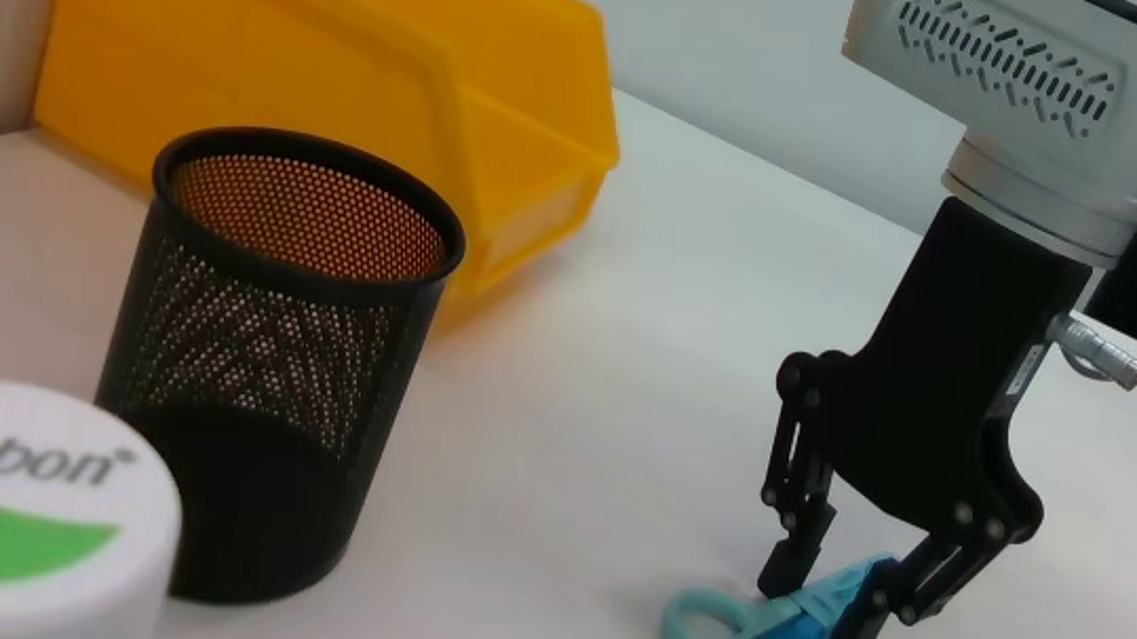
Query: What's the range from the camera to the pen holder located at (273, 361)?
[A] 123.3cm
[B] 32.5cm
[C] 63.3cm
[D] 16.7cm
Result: [B] 32.5cm
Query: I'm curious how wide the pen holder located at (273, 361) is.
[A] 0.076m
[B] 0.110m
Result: [A] 0.076m
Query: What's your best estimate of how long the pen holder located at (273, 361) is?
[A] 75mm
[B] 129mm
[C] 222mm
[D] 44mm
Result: [B] 129mm
